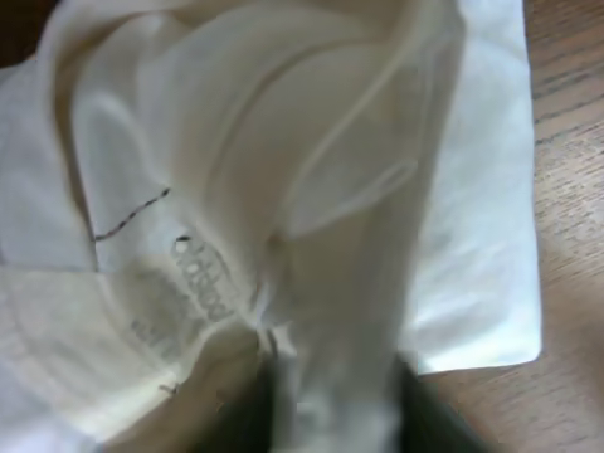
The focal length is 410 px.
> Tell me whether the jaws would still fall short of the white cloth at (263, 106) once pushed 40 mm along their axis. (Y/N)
Y
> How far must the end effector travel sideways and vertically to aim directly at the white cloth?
left by 26 mm; up by 47 mm
